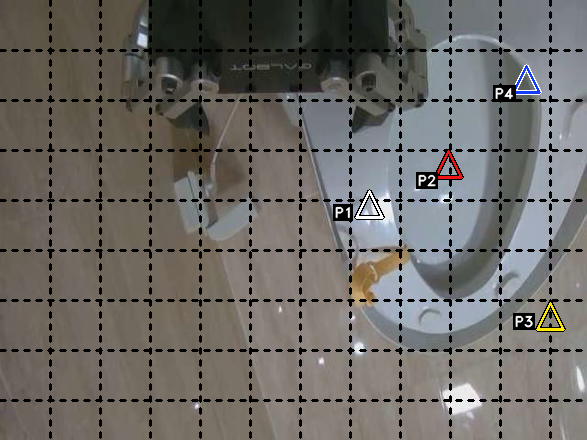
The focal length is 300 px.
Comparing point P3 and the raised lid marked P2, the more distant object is point P3.
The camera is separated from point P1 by 39.3 cm.
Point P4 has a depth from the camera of 40.6 cm.
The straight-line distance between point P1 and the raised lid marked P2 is 17.4 cm.
